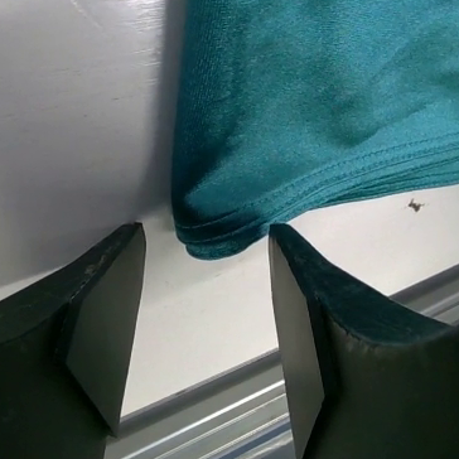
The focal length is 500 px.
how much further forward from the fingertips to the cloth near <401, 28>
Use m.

approximately 0.047 m

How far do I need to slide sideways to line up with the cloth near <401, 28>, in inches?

2.4 in right

